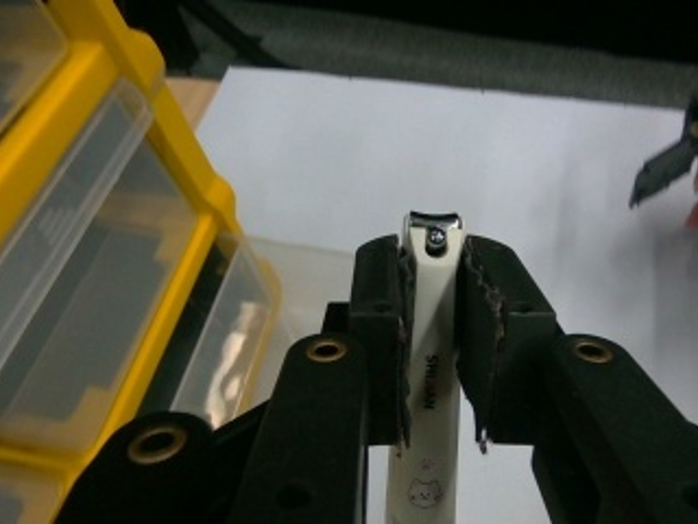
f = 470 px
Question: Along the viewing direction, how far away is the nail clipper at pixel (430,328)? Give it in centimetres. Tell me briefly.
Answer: Around 9.1 centimetres.

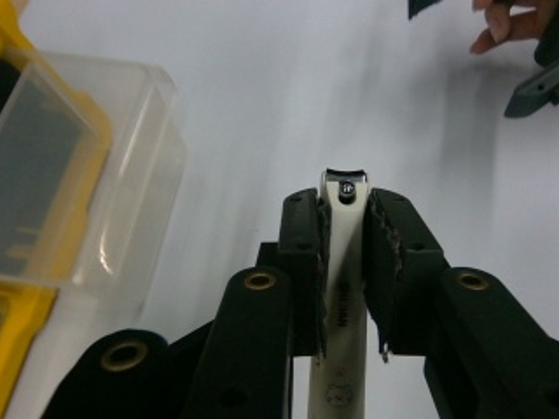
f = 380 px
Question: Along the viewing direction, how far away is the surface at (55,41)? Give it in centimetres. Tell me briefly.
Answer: Around 35.3 centimetres.

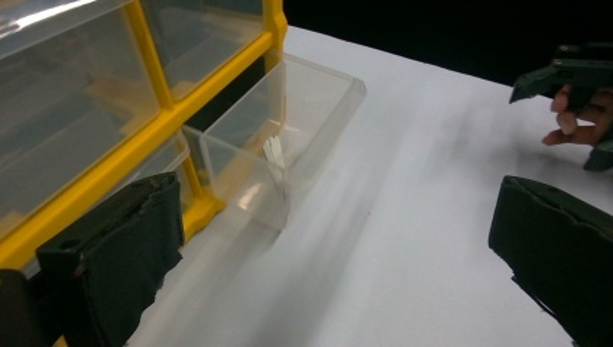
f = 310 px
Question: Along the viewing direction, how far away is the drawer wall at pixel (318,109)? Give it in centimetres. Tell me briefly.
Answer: Around 29.7 centimetres.

